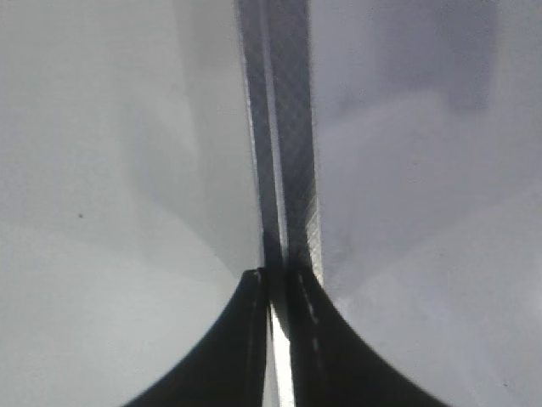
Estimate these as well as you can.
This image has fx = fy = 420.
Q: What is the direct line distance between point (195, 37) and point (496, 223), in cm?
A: 9.8 cm
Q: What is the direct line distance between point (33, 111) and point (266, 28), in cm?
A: 6.5 cm
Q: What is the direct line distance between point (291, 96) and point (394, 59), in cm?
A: 2.7 cm
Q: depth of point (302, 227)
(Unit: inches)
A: 4.6 in
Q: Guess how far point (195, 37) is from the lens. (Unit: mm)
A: 105 mm
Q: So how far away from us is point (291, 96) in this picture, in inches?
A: 4.0 in
